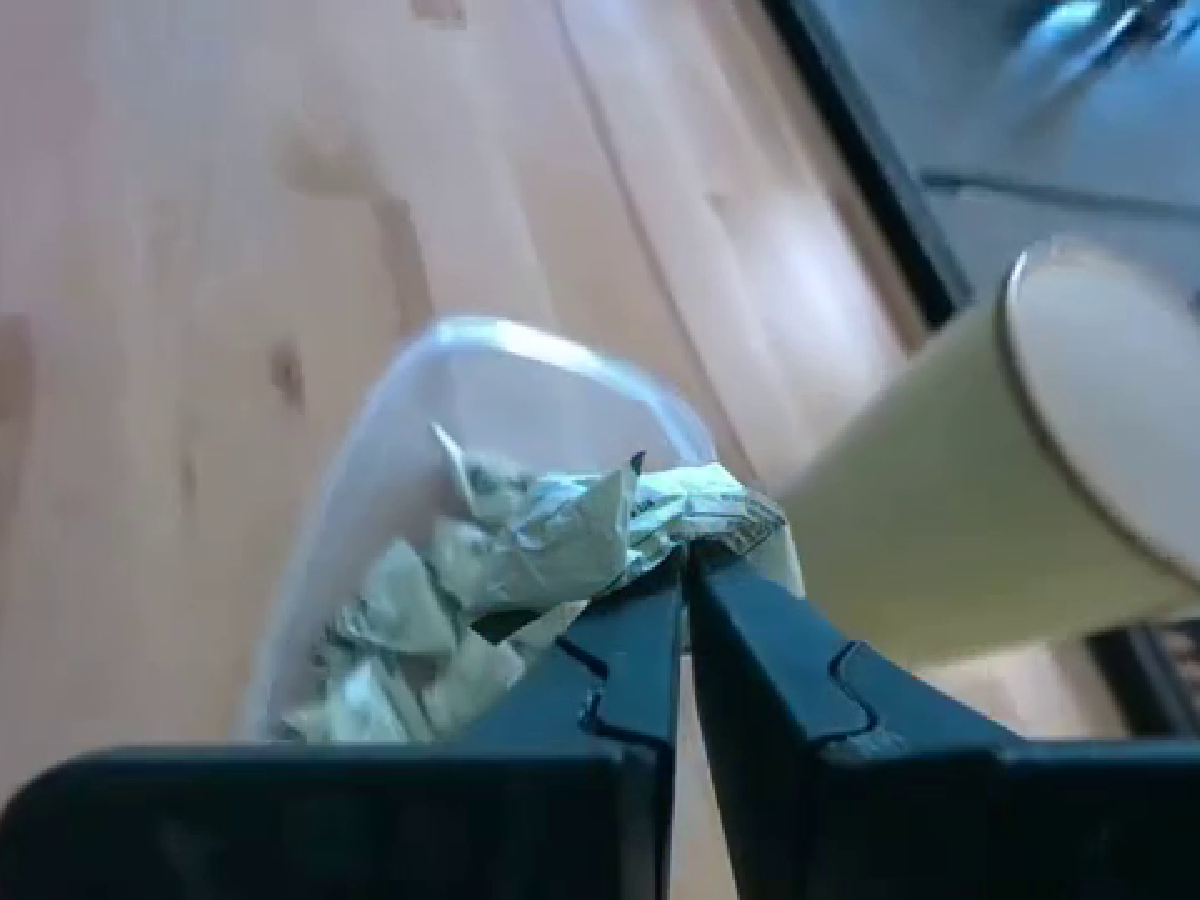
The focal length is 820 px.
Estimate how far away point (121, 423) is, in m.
0.21
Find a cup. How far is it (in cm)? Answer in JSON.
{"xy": [1058, 496], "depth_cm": 17.4}
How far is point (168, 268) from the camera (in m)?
0.23
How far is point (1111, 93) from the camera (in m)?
2.94
